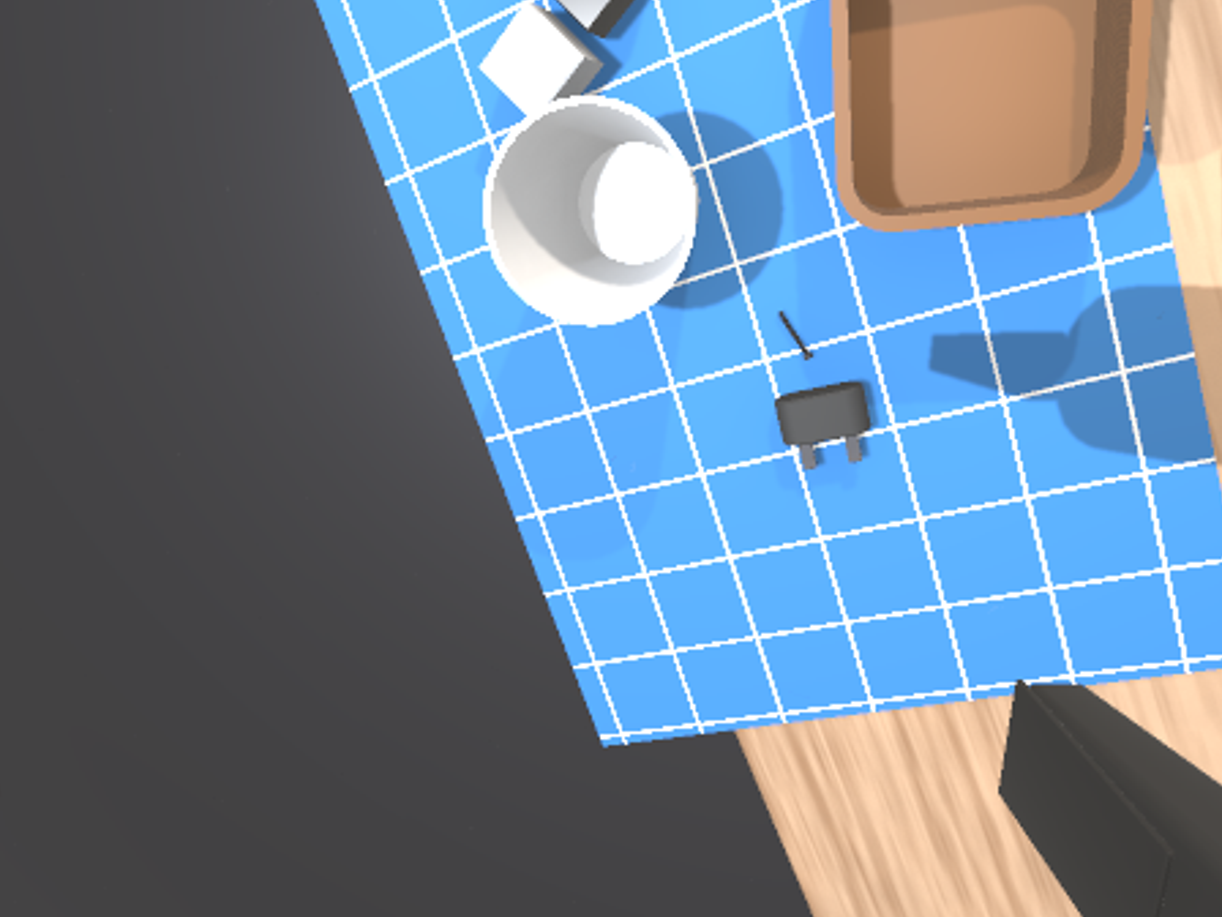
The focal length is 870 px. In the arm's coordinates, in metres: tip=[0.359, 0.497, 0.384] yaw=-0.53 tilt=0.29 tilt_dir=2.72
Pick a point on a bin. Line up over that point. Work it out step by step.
Bin: at (988, 69)
Going straight down, the gripper lands at: (779, 283)
Gap right in the image ~ 0.080 m
Gap up in the image ~ 0.092 m
Image right, in the arm's axes = (cos(yaw), sin(yaw)) = (cos(-0.53), sin(-0.53)) = (0.863, -0.506)
Image up, in the arm's axes = (-sin(yaw), cos(yaw)) = (0.506, 0.863)
Move = gap right * image right + gap up * image up = 0.080 * (0.863, -0.506) + 0.092 * (0.506, 0.863) = (0.116, 0.039) m
Goal = tip + move = (0.359, 0.497) + (0.116, 0.039) = (0.475, 0.536) m
Distance to move = sqrt(0.116**2 + 0.039**2) = 0.122 m
Already lined up (within 0.02 m)? 0.122 >= 0.02, so no
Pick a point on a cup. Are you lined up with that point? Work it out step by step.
Cup: at (590, 211)
Going straight down, the gripper lands at: (779, 283)
Gap right in the image ~ -0.094 m
Gap up in the image ~ 0.032 m
Image right, in the arm's axes = (cos(yaw), sin(yaw)) = (cos(-0.53), sin(-0.53)) = (0.863, -0.506)
Image up, in the arm's axes = (-sin(yaw), cos(yaw)) = (0.506, 0.863)
Move = gap right * image right + gap up * image up = -0.094 * (0.863, -0.506) + 0.032 * (0.506, 0.863) = (-0.065, 0.075) m
Goal = tip + move = (0.359, 0.497) + (-0.065, 0.075) = (0.294, 0.572) m
Distance to move = sqrt((-0.065)**2 + 0.075**2) = 0.099 m
Lined up (within 0.02 m)? 0.099 >= 0.02, so no
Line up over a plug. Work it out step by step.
Plug: at (825, 418)
Going straight down, the gripper lands at: (779, 283)
Gap right in the image ~ 0.027 m
Gap up in the image ~ -0.062 m
Image right, in the arm's axes = (cos(yaw), sin(yaw)) = (cos(-0.53), sin(-0.53)) = (0.863, -0.506)
Image up, in the arm's axes = (-sin(yaw), cos(yaw)) = (0.506, 0.863)
Move = gap right * image right + gap up * image up = 0.027 * (0.863, -0.506) + (-0.062) * (0.506, 0.863) = (-0.008, -0.067) m
Goal = tip + move = (0.359, 0.497) + (-0.008, -0.067) = (0.351, 0.430) m
Distance to move = sqrt((-0.008)**2 + (-0.067)**2) = 0.067 m
Already lined up (within 0.02 m)? 0.067 >= 0.02, so no
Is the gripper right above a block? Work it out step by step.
Block: at (538, 61)
Going straight down, the gripper lands at: (779, 283)
Gap right in the image ~ -0.110 m
Gap up in the image ~ 0.098 m
Image right, in the arm's axes = (cos(yaw), sin(yaw)) = (cos(-0.53), sin(-0.53)) = (0.863, -0.506)
Image up, in the arm's axes = (-sin(yaw), cos(yaw)) = (0.506, 0.863)
Move = gap right * image right + gap up * image up = -0.110 * (0.863, -0.506) + 0.098 * (0.506, 0.863) = (-0.045, 0.140) m
Goal = tip + move = (0.359, 0.497) + (-0.045, 0.140) = (0.314, 0.637) m
Distance to move = sqrt((-0.045)**2 + 0.140**2) = 0.147 m
Lined up (within 0.02 m)? 0.147 >= 0.02, so no
